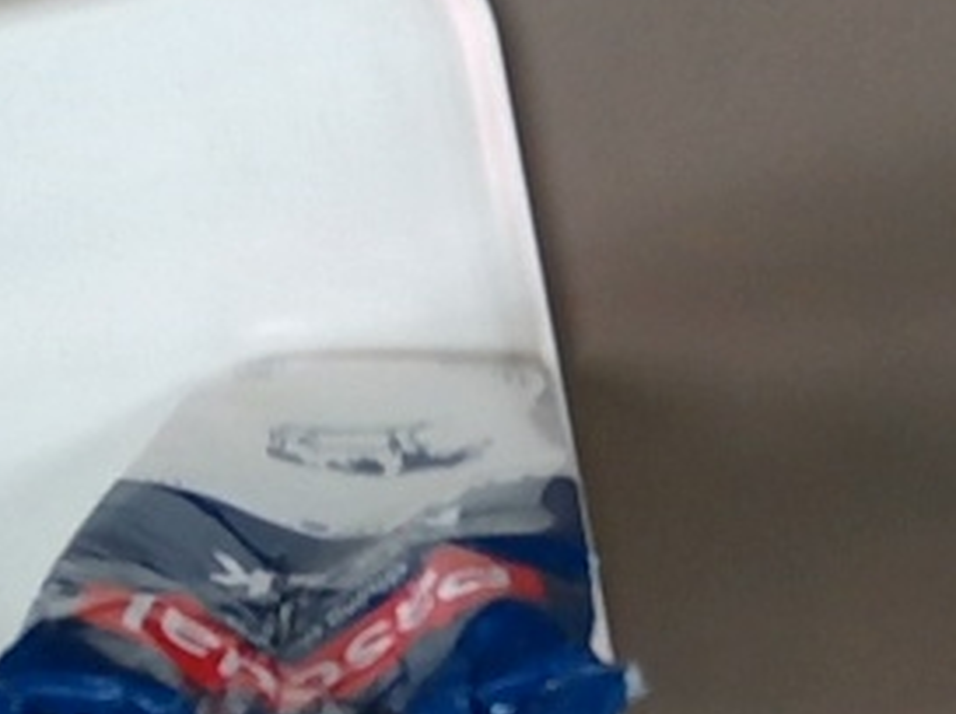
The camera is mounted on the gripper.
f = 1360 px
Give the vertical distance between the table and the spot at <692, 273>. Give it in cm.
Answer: Around 0.0 centimetres.
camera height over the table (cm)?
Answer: Around 30.7 centimetres.
